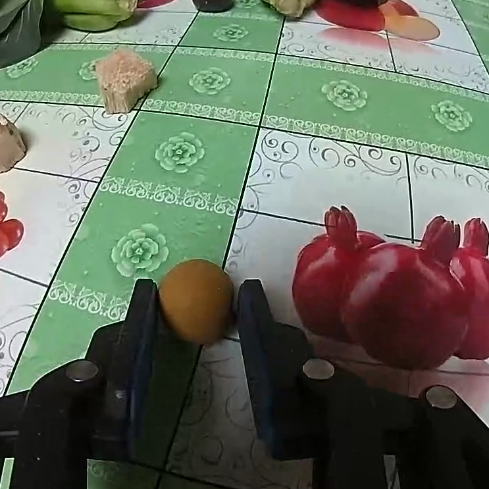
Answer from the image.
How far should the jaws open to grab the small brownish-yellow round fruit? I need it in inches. 0.8
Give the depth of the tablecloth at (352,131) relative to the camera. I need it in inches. 6.7
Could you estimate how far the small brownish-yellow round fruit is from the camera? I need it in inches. 4.4
